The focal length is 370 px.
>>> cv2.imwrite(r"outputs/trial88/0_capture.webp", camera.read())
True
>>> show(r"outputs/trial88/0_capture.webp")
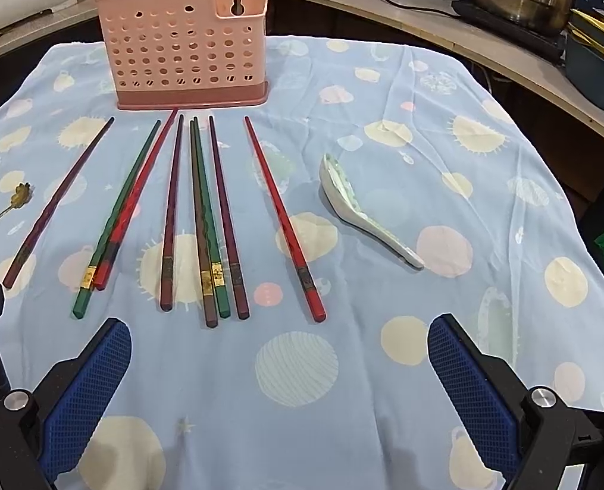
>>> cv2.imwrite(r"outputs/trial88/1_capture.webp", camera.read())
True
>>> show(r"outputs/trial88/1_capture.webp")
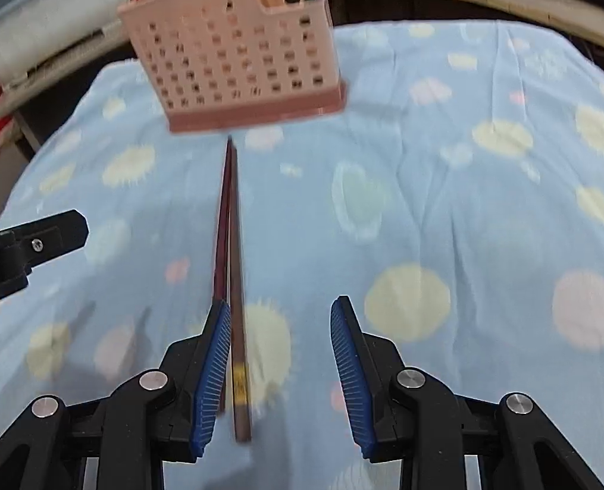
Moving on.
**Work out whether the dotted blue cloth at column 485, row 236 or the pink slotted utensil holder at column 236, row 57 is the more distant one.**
the pink slotted utensil holder

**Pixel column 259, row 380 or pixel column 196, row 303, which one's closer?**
pixel column 259, row 380

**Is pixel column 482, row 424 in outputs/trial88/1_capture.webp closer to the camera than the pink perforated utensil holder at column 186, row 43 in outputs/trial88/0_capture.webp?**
yes

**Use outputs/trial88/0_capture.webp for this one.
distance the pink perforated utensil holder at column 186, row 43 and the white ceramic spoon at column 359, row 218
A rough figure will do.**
26 cm

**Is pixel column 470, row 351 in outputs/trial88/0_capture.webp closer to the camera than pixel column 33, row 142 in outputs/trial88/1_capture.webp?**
yes

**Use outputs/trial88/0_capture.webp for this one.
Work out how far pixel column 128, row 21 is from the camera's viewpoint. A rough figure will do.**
30 cm

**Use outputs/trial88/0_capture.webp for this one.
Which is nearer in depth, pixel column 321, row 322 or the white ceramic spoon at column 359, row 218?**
pixel column 321, row 322

